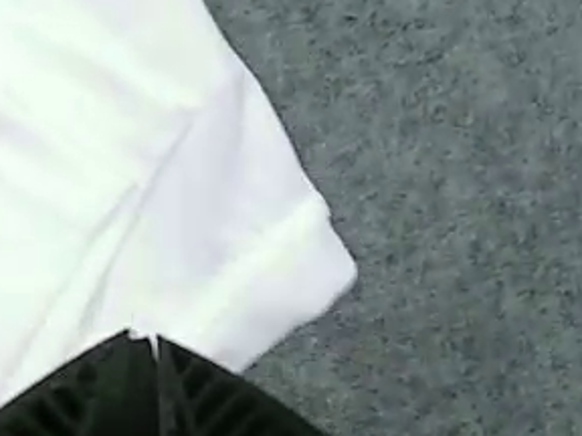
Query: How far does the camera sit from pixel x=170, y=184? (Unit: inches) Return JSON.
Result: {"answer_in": 9.3}
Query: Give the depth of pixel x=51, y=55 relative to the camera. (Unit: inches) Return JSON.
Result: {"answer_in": 8.8}
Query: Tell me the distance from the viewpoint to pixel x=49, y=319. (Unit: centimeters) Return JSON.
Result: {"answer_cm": 22.7}
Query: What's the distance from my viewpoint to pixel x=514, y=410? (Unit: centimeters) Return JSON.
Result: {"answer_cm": 30.9}
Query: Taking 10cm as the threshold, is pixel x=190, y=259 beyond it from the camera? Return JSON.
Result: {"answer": true}
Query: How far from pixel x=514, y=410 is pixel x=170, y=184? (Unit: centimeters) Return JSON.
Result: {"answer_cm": 14.7}
